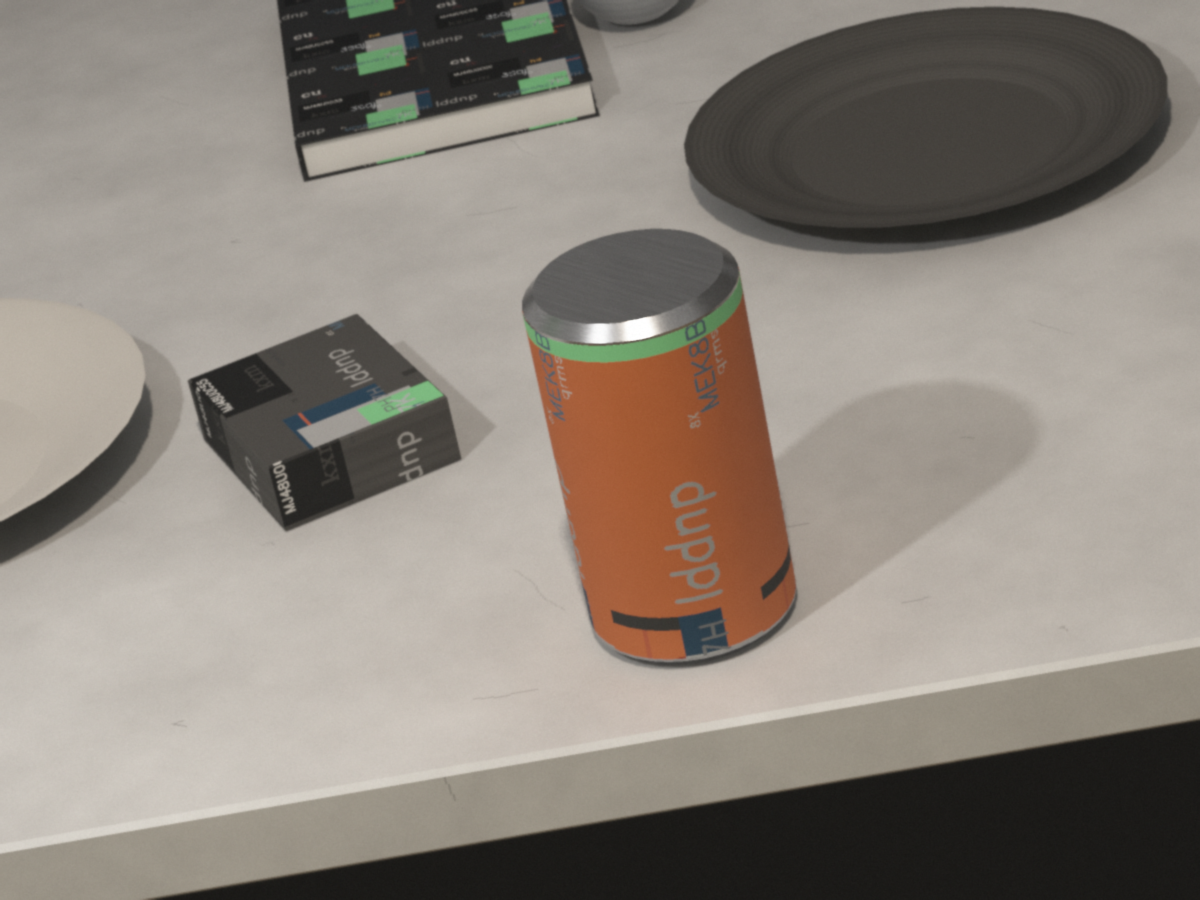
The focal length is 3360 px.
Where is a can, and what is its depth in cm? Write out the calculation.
Location: (661, 444)
Edges: (620, 232), (698, 662)
Apparent size = √((698 − 620)² + (662 − 232)²) = 437 px
True size ≈ 13.4 cm
Depth = focal length × true size / apparent size = 3360 × 13.4 / 437 = 103.0 cm
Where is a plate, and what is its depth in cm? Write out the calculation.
Location: (926, 117)
Edges: (686, 159), (1165, 74)
Apparent size = √((1165 − 686)² + (159 − 74)²) = 486 px
True size ≈ 18.7 cm
Depth = focal length × true size / apparent size = 3360 × 18.7 / 486 = 129.3 cm
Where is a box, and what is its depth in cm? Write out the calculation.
Location: (324, 421)
Edges: (223, 460), (427, 379)
Apparent size = √((427 − 223)² + (460 − 379)²) = 219 px
True size ≈ 8.0 cm
Depth = focal length × true size / apparent size = 3360 × 8.0 / 219 = 122.7 cm
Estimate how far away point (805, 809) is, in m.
1.992
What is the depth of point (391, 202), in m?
1.360
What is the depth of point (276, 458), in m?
1.143
